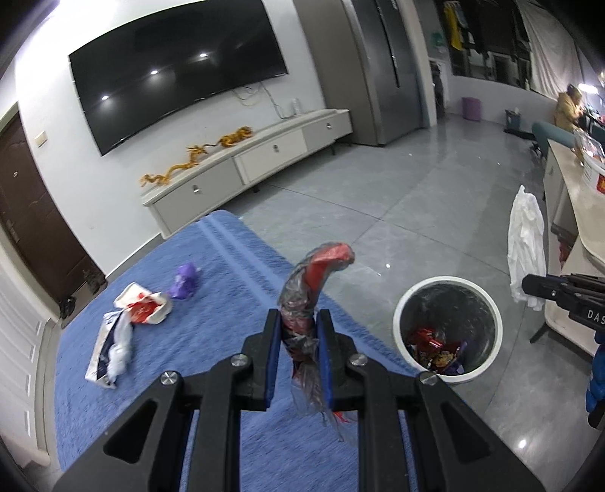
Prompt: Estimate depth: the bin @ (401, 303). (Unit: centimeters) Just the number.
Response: 44.6

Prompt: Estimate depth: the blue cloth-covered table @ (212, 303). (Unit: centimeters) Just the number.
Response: 29.7

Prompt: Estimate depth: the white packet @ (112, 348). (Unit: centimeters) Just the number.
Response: 23.5

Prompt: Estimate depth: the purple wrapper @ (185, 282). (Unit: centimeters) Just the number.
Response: 31.1

